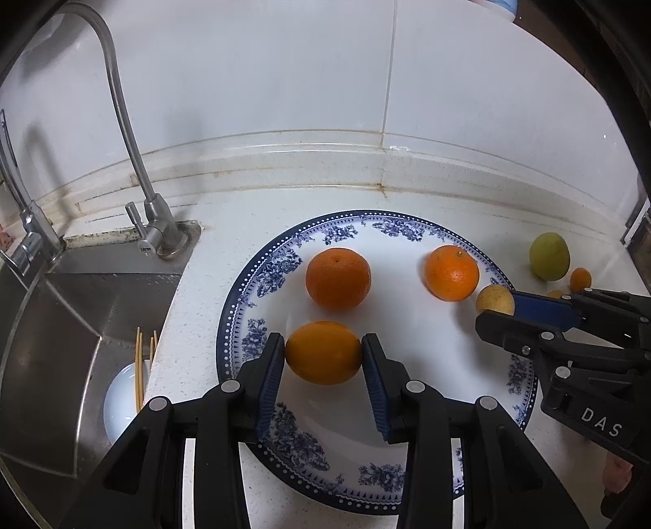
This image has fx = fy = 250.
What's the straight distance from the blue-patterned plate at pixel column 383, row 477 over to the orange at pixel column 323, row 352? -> Just about 2.9 inches.
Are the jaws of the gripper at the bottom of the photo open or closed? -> The gripper is open, with its jaws on either side of a fruit.
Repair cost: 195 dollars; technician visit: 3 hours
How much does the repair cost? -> 195 dollars
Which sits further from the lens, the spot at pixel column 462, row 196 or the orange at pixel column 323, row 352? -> That's the spot at pixel column 462, row 196.
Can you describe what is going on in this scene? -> A black robot gripper is reaching over a patterned plate with round fruits on a pale countertop, and a second black robot arm comes in from the right. A metal sink with faucets is on the left, and white tiles cover the wall behind.
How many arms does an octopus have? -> An octopus has eight arms.
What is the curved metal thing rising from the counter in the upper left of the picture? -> A faucet
